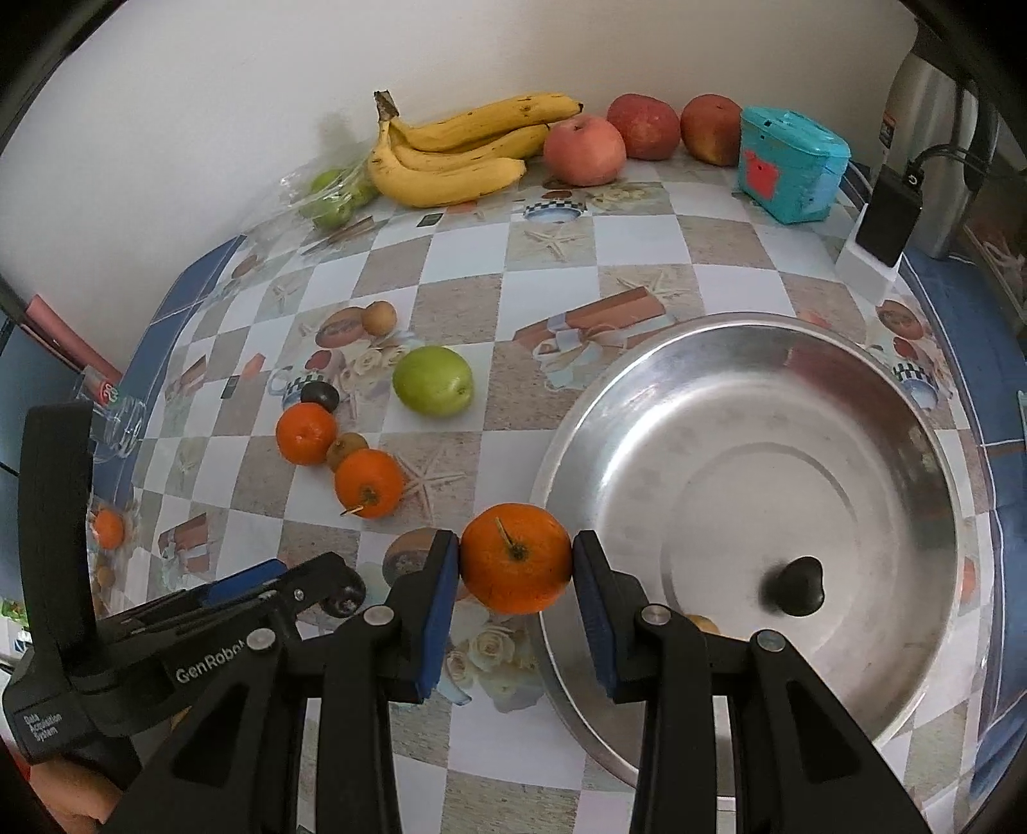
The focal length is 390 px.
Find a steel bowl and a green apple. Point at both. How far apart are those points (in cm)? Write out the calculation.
Steel bowl: at (736, 447), depth ≈ 17.9 cm
Green apple: at (433, 380), depth ≈ 19.9 cm
Difference in the image plane ≈ 15.9 cm
Depth difference = 19.9 − 17.9 = 2.0 cm
Distance = √(difference in the image plane² + depth difference²) = √(15.9² + 2.0²) = 16.0 cm
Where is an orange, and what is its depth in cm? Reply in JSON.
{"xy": [515, 551], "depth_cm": 11.4}
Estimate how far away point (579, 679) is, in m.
0.133
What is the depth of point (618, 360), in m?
0.177
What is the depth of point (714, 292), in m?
0.218
